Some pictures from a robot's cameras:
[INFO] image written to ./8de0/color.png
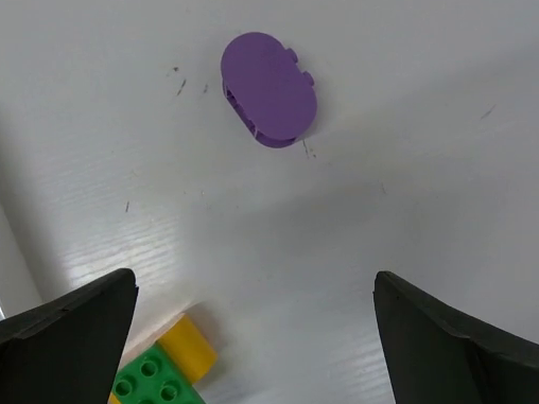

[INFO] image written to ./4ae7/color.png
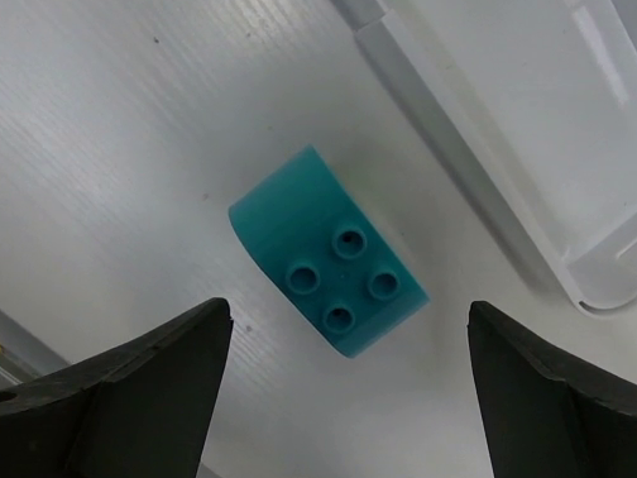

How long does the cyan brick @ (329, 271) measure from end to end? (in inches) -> 2.3 in
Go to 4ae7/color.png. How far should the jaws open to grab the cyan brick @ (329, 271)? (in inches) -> 1.2 in
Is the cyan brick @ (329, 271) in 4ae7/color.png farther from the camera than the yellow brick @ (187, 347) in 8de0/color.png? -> no
